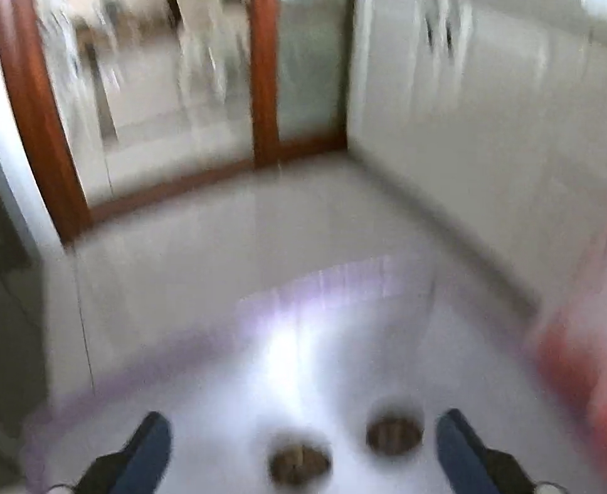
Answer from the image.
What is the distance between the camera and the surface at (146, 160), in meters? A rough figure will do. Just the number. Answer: 1.35
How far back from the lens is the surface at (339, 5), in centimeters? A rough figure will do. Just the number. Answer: 119
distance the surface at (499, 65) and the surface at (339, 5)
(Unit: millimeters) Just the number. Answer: 707
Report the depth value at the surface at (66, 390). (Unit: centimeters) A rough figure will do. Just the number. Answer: 73
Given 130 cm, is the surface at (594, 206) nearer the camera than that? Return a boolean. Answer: True
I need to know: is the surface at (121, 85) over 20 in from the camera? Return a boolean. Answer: True
